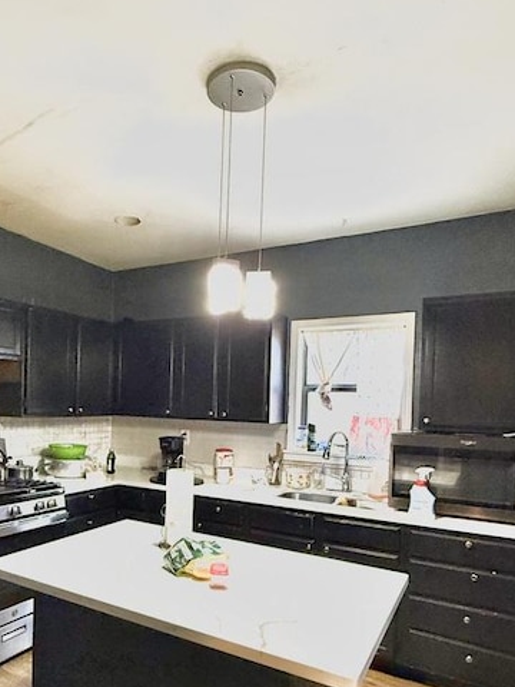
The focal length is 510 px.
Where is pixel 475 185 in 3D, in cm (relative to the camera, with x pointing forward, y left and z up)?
(304, -113, 80)

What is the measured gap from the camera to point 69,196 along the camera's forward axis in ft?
10.0

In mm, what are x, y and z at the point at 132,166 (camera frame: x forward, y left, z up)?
(2704, 667, 882)

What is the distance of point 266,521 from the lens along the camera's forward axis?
3.20 metres

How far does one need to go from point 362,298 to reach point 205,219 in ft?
4.02

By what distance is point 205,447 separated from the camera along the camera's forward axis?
13.5 feet

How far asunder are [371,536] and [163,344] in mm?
2131

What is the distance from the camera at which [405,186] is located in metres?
3.04

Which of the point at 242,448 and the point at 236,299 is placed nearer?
the point at 236,299

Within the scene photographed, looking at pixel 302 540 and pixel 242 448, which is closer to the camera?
pixel 302 540

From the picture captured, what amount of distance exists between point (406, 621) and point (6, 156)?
128 inches

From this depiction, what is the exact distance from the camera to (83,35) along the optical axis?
1.76 m

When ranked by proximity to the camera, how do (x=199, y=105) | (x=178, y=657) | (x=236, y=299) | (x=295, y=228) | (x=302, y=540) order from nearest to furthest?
1. (x=178, y=657)
2. (x=236, y=299)
3. (x=199, y=105)
4. (x=302, y=540)
5. (x=295, y=228)

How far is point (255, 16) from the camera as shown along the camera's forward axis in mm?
1739

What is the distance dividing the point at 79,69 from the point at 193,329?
7.29 ft

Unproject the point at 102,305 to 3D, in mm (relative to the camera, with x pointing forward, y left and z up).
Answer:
(4553, 1436, 313)

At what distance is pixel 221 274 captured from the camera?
1842mm

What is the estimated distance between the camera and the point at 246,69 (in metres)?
1.95

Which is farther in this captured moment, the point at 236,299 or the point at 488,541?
the point at 488,541

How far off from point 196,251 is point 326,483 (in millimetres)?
2059

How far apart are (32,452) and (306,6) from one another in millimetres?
3336

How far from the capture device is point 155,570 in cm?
157

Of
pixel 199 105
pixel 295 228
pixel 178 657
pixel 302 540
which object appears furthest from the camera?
pixel 295 228
